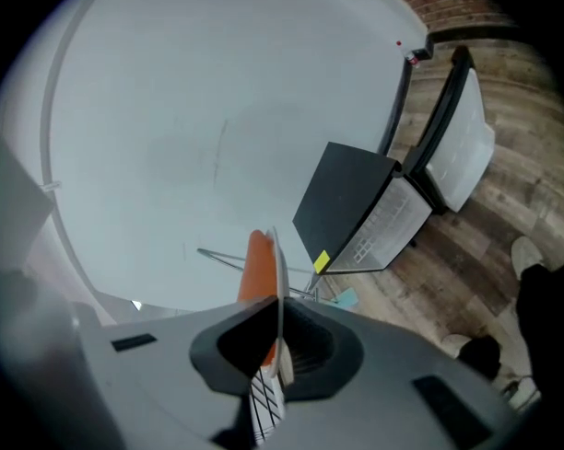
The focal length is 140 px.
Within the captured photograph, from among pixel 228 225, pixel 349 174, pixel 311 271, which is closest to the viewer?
pixel 349 174

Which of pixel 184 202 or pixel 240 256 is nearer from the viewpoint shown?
pixel 184 202

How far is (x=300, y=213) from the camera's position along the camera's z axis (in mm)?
654

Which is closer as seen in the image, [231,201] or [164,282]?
[231,201]

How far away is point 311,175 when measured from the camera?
66.5 centimetres

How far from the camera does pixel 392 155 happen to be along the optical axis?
0.66 m

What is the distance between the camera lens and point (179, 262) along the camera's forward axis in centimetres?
72.8

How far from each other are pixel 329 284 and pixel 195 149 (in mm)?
1206

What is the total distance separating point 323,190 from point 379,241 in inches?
15.83

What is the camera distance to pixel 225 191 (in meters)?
0.61

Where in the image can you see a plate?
[279,267]

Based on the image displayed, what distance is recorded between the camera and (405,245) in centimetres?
54.9

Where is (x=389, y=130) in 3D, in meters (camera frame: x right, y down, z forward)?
(0.636, -0.566, 0.611)

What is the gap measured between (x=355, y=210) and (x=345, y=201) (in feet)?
0.18

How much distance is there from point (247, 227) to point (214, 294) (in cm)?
64.0

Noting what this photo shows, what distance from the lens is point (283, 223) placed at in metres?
0.77

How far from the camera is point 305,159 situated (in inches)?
24.33

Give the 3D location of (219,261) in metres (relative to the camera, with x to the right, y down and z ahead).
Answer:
(-0.349, 0.207, 0.731)
